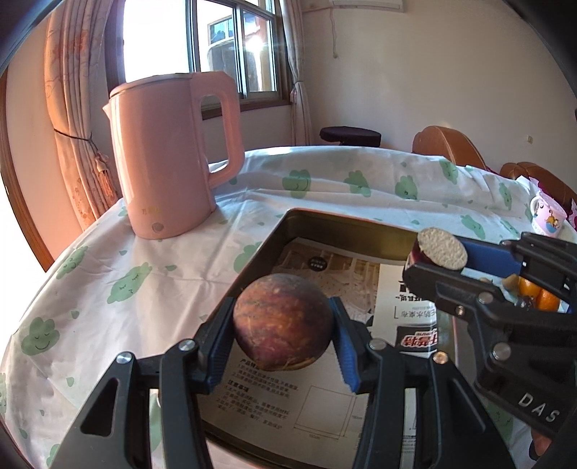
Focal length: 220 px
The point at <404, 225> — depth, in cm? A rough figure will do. 26cm
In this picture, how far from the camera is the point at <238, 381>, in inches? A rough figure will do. 5in
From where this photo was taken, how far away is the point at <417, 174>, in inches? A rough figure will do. 13in
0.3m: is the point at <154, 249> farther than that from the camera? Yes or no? No
